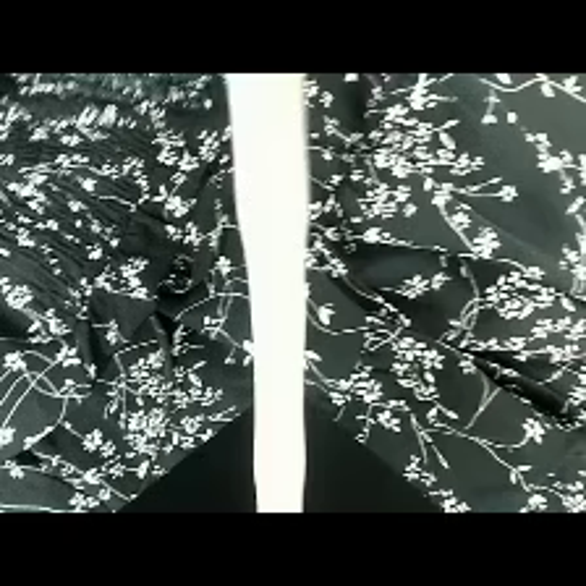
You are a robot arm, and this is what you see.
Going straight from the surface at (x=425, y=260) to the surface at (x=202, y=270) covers 0.088m.
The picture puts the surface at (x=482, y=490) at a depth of 0.228m.
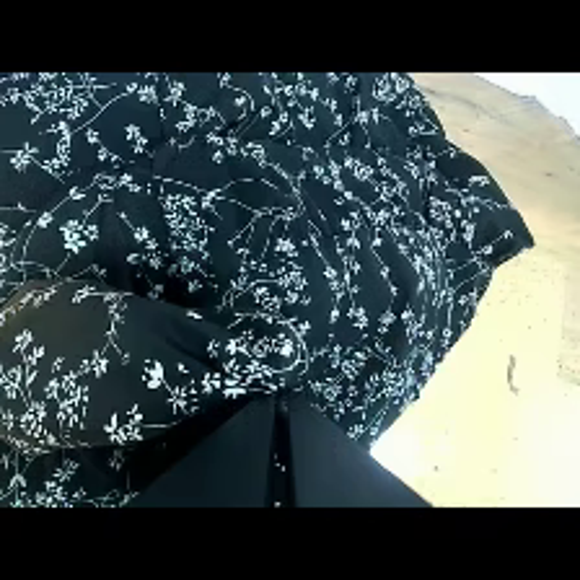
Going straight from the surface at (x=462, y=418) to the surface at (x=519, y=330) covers 0.116m.
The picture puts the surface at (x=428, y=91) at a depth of 0.538m.
